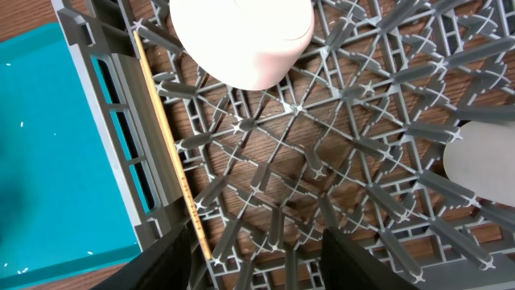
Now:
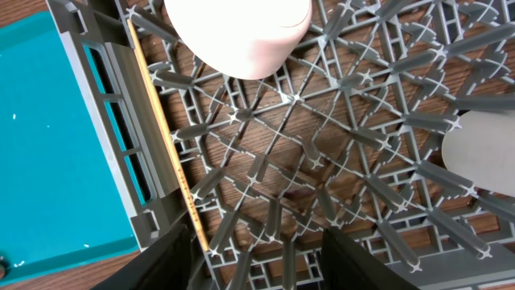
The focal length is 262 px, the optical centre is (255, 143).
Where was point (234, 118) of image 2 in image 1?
[237, 128]
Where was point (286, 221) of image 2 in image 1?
[289, 230]
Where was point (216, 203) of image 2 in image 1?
[218, 211]
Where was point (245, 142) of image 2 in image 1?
[247, 150]
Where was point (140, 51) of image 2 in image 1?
[145, 61]
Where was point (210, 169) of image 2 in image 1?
[213, 178]
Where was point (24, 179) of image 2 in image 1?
[29, 186]
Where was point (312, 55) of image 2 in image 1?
[314, 65]
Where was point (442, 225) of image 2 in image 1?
[444, 234]
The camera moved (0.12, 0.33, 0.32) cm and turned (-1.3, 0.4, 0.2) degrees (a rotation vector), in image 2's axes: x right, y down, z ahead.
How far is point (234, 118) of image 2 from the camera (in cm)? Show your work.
In image 1: (237, 128)
Lens distortion: small
With the camera's turn undone = (237, 128) rotated by (1.3, -0.4, -0.2) degrees = (235, 122)
Disparity in y = 122 - 118 = 4 px, too small to triangulate
Estimated depth ≈ 21.8 cm
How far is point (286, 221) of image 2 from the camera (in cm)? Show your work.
In image 1: (289, 230)
Lens distortion: small
With the camera's turn undone = (289, 230) rotated by (1.3, -0.4, -0.2) degrees = (287, 223)
Disparity in y = 223 - 221 = 2 px, too small to triangulate
Estimated depth ≈ 30.6 cm
